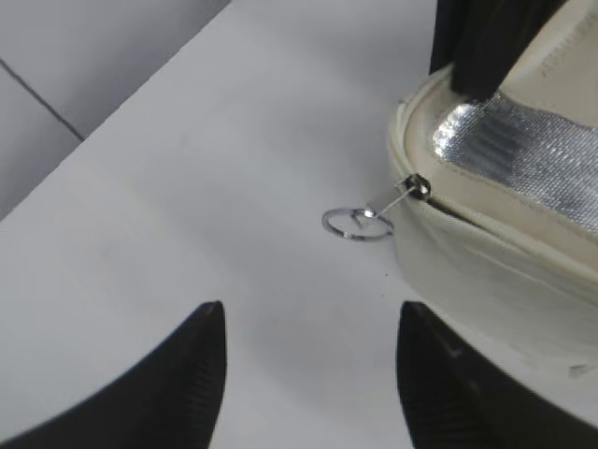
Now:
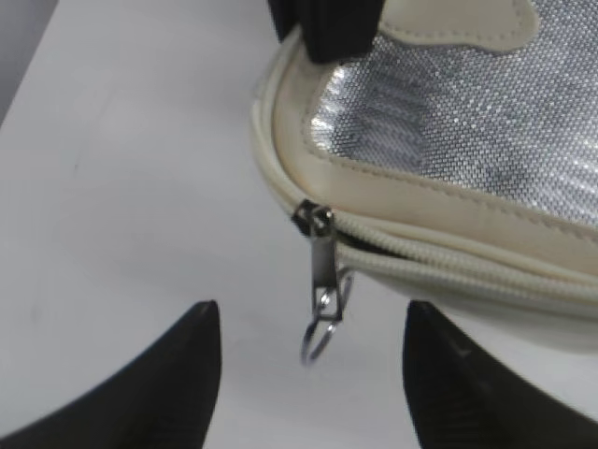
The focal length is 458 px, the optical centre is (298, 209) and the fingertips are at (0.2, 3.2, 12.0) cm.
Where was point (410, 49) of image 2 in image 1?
[517, 107]
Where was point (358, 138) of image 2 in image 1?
[463, 153]
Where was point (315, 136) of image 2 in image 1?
[434, 141]
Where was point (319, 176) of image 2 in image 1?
[427, 167]
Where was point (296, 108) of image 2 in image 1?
[428, 119]
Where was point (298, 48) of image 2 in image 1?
[445, 78]
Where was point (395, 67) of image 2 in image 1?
[502, 116]
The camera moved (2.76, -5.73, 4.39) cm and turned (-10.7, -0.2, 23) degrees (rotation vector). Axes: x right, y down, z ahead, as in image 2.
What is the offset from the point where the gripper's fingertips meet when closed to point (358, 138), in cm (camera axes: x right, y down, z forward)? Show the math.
In image 1: (463, 153)
Lens distortion: small
Corrected for the turn = (463, 153) rotated by (10.7, 0.2, -23) degrees = (419, 0)
Shift in y = 0 - 138 = -138 px
Pixels from centre = 0 - 209 = -209 px
Depth = (focal length × move down - pixels from centre × move ahead) / shift = (458 × (-5.73) - (-209) × 4.39) / (-138) = (-2624.34 - (-917.51)) / (-138) = -1706.83 / (-138) = 12.4 cm
Right of the camera = (x - centre x) × depth / focal length = (358 - 298) × 12.4 / 458 = 1.6 cm
Down from the camera = (y - centre y) × depth / focal length = (138 - 209) × 12.4 / 458 = -1.9 cm
Offset = (right, down, depth) - fingertips = (1.6, -1.9, 12.4) - (0.2, 3.2, 12.0) = (1.4, -5.1, 0.4) cm
If I closed now, would that point be between the fingertips? no
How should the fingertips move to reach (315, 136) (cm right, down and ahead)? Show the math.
In image 1: (434, 141)
Lens distortion: small
Corrected for the turn = (434, 141) rotated by (10.7, 0.2, -23) degrees = (386, 0)
Shift in y = 0 - 136 = -136 px
Pixels from centre = 0 - 209 = -209 px
Depth = (focal length × move down - pixels from centre × move ahead) / shift = (458 × (-5.73) - (-209) × 4.39) / (-136) = (-2624.34 - (-917.51)) / (-136) = -1706.83 / (-136) = 12.6 cm
Right of the camera = (x - centre x) × depth / focal length = (315 - 298) × 12.6 / 458 = 0.5 cm
Down from the camera = (y - centre y) × depth / focal length = (136 - 209) × 12.6 / 458 = -2.0 cm
Offset = (right, down, depth) - fingertips = (0.5, -2.0, 12.6) - (0.2, 3.2, 12.0) = (0.3, -5.2, 0.6) cm
If I closed now, would that point be between the fingertips? no
